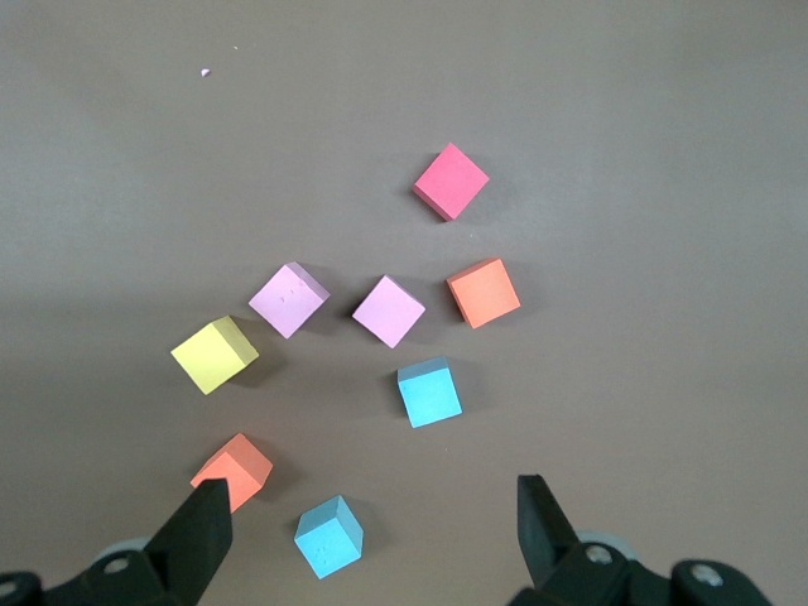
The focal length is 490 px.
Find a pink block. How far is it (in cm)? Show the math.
Location: (452, 179)
Edges: (431, 205), (470, 161)
Apparent span = √((470 − 431)² + (205 − 161)²) = 59 px
True span ≈ 6.5 cm
Depth = focal length × true span / apparent span = 490 × 6.5 / 59 = 54.0 cm
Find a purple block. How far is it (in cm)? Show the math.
Location: (293, 296)
Edges: (268, 321), (309, 277)
Apparent span = √((309 − 268)² + (321 − 277)²) = 60 px
True span ≈ 6.8 cm
Depth = focal length × true span / apparent span = 490 × 6.8 / 60 = 55.5 cm
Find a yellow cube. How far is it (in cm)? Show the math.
Location: (217, 352)
Edges: (189, 373), (243, 334)
Apparent span = √((243 − 189)² + (373 − 334)²) = 67 px
True span ≈ 7.6 cm
Depth = focal length × true span / apparent span = 490 × 7.6 / 67 = 55.6 cm
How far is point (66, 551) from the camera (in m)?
0.636
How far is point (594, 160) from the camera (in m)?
0.594
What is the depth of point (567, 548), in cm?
11.2
